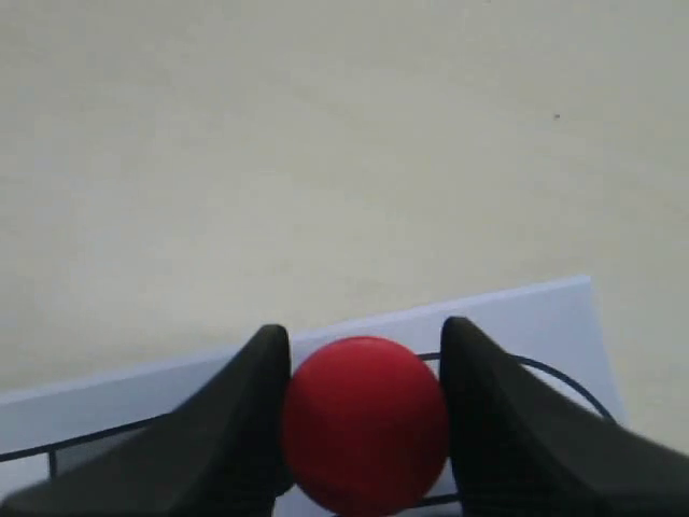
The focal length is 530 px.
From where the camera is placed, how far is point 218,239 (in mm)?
202

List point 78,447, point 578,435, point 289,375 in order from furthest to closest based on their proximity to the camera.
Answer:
point 78,447, point 289,375, point 578,435

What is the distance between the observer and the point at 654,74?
230 mm

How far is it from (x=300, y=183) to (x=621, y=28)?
15.9 cm

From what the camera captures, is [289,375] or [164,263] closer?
[289,375]

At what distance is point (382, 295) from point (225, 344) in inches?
2.35

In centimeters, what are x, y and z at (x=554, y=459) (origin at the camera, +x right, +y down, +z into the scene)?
(2.5, 2.6, 6.2)

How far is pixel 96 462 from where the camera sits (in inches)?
2.61

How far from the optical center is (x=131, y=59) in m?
0.224

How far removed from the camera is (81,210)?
20.4 centimetres

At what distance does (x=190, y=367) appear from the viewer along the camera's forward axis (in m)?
0.188

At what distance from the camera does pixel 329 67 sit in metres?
0.226

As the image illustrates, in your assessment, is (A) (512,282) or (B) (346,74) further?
(B) (346,74)

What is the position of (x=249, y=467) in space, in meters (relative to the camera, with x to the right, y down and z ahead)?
(-0.014, 0.035, 0.081)

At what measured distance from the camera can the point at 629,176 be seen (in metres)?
0.215

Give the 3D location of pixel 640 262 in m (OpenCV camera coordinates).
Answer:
(0.113, 0.009, 0.204)

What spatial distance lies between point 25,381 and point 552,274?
0.634 ft

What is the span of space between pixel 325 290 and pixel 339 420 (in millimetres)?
98

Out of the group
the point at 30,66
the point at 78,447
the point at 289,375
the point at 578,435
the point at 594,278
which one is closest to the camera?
the point at 578,435

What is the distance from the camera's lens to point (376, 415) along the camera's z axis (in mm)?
100

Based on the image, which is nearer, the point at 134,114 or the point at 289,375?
the point at 289,375

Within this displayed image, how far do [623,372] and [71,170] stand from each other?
0.220m
